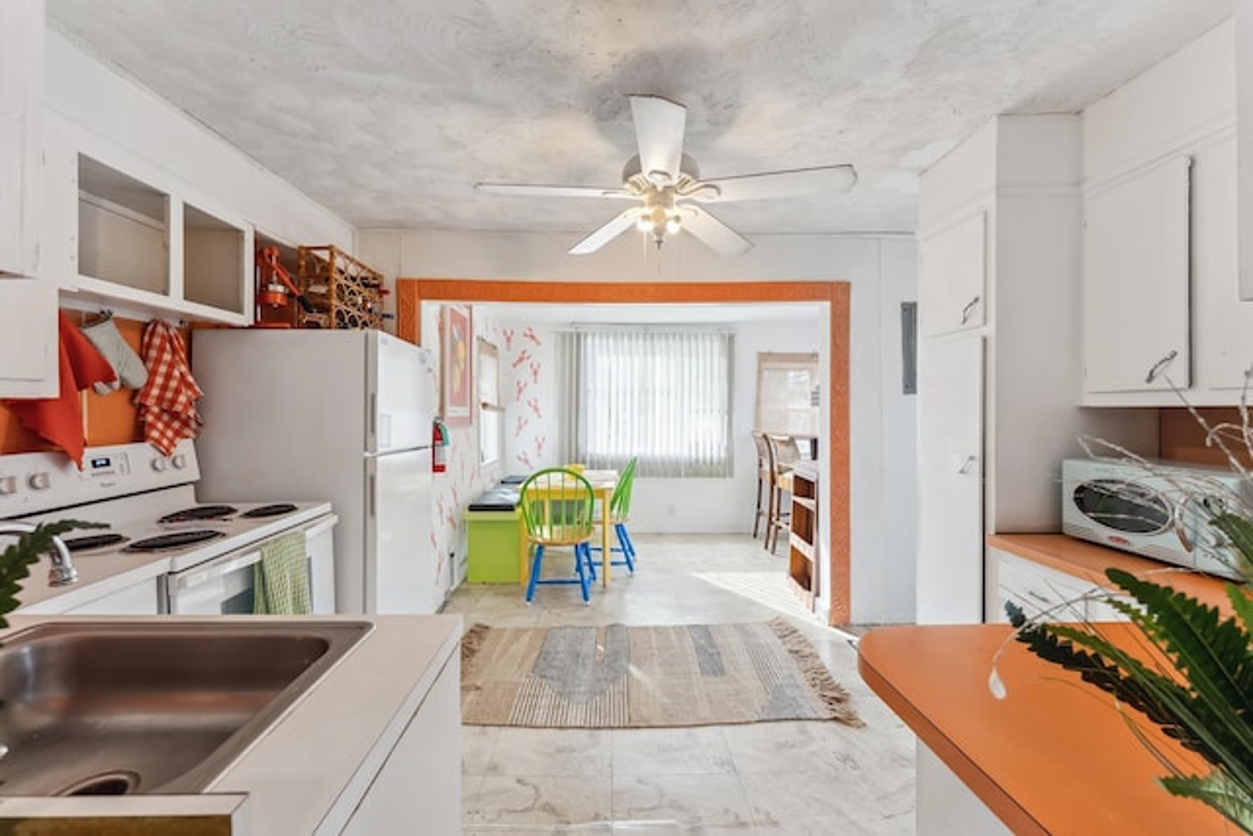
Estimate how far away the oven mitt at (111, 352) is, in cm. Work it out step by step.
Edges: (105, 315), (123, 387)
Real span ≈ 24.8 cm
Apparent span = sqrt((123 - 105)^2 + (387 - 315)^2) = 74 px
Focal length ≈ 580 px
Depth = focal length * real span / apparent span = 580 * 24.8 / 74 = 194.4 cm
